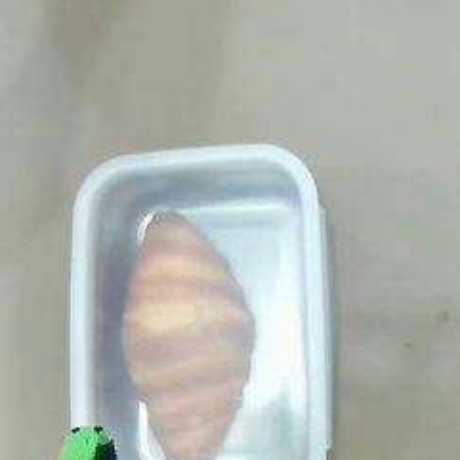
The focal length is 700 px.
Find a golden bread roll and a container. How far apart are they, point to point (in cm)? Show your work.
Golden bread roll: at (186, 323), depth ~ 35.8 cm
Container: at (250, 199), depth ~ 40.2 cm
Difference across the image ~ 7.5 cm
Depth difference = 40.2 - 35.8 = 4.4 cm
Straight-line distance = sqrt(difference across the image**2 + depth difference**2) = sqrt(7.5**2 + 4.4**2) = 8.7 cm
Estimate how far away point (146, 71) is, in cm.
43.2
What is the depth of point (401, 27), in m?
0.415
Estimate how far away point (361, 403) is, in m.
0.388
